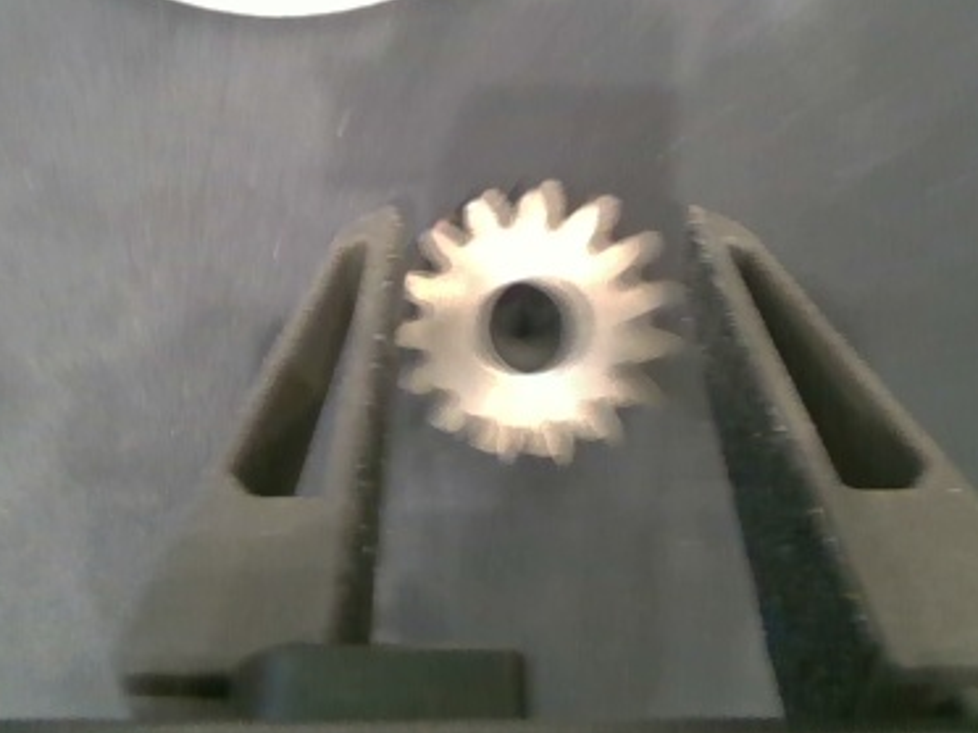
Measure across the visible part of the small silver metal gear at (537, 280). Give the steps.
True size ~ 4.9 cm
Opposite edges: (537, 187), (537, 453)
Size in pixels = 453 - 187 = 266 px
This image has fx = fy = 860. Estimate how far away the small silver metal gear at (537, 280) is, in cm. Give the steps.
Distance = focal length * true size / size in pixels = 860 * 4.9 / 266 = 15.8 cm
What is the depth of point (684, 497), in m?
0.161
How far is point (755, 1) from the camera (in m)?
0.141
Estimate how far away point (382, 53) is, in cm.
14.8
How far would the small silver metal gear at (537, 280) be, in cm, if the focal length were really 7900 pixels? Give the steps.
Distance = focal length * true size / size in pixels = 7900 * 4.9 / 266 = 145.5 cm
